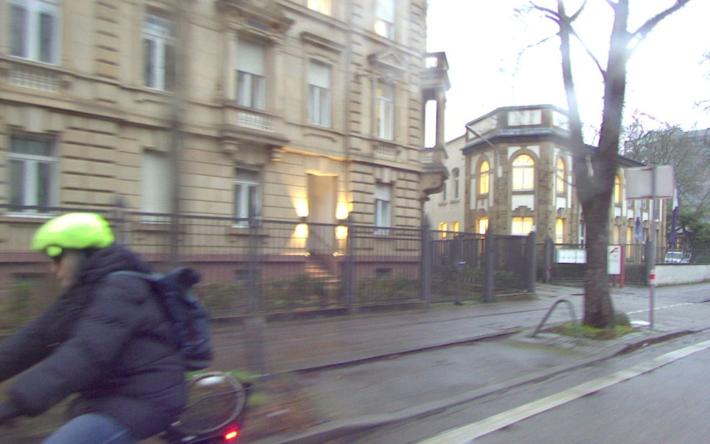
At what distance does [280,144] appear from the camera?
1713cm

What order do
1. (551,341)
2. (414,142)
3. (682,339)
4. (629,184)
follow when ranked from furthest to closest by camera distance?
1. (414,142)
2. (629,184)
3. (682,339)
4. (551,341)

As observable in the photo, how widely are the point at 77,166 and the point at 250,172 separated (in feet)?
18.2

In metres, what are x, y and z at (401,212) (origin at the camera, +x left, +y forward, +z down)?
(-1.86, 21.58, -0.34)

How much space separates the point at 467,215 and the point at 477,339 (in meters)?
26.3

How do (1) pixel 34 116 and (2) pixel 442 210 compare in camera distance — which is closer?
(1) pixel 34 116

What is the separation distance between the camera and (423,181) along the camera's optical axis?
22.7 m

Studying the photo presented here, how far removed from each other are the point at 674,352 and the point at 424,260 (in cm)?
595

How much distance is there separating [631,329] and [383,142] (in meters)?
12.5

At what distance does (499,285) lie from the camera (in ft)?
53.2

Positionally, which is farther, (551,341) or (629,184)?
(629,184)

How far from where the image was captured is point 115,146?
1374 centimetres

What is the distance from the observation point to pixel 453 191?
1480 inches

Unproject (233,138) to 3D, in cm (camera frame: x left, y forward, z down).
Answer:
(371, 1604, -245)

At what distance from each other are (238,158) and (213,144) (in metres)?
0.96

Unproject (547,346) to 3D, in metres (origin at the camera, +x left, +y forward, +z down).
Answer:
(-3.23, 9.07, 2.03)

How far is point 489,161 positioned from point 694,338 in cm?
2384

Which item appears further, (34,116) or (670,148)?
(670,148)

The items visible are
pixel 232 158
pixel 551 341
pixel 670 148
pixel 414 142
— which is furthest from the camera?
pixel 670 148

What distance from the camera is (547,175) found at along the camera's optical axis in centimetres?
3079

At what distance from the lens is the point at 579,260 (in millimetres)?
26952

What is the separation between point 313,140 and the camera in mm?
18741

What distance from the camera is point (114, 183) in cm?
1366
